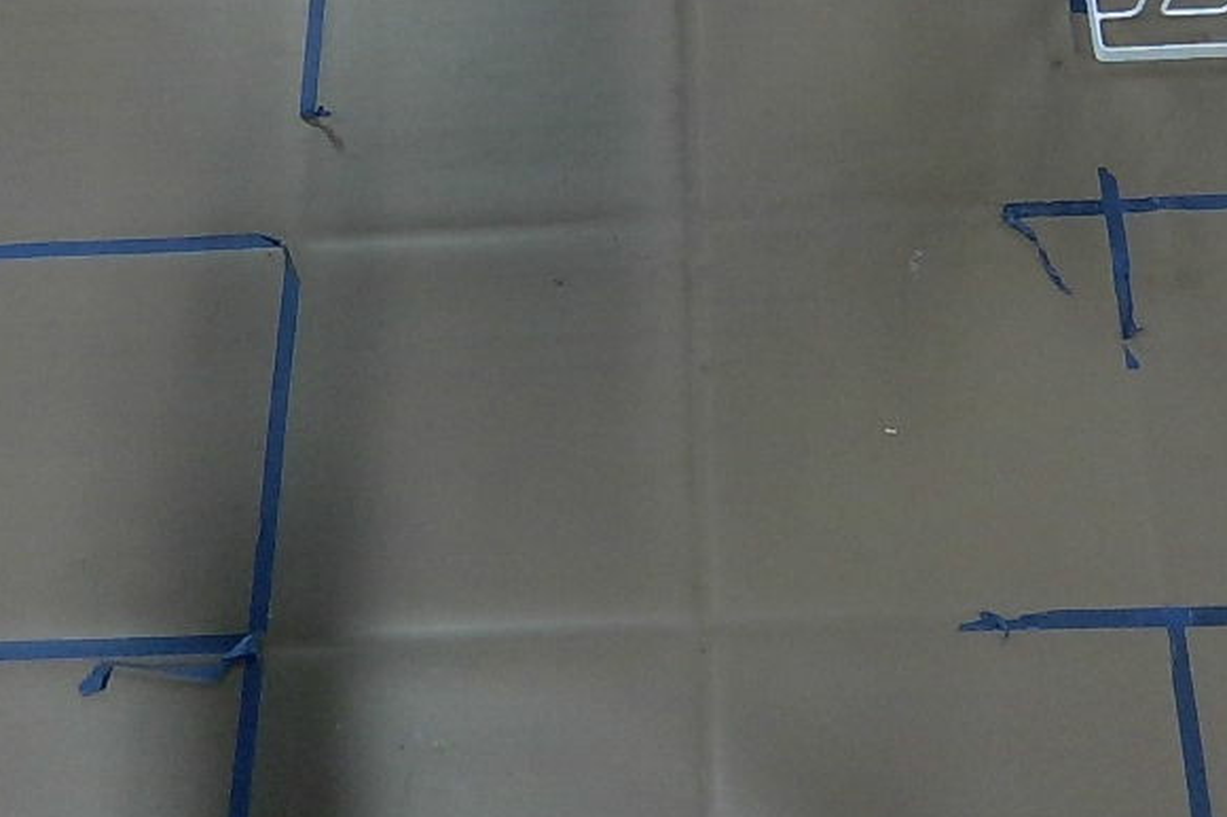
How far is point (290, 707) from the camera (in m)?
0.78
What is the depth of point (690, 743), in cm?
76.4
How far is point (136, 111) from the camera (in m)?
0.94
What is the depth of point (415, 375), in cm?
85.7
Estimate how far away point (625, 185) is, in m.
0.90
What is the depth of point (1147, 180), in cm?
87.6
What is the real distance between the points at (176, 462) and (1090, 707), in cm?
51.7
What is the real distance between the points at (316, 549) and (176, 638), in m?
0.09
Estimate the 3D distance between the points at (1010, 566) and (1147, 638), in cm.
7.7
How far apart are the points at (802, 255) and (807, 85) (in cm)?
11.7
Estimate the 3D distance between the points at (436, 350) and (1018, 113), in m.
0.38
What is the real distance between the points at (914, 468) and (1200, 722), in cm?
19.2
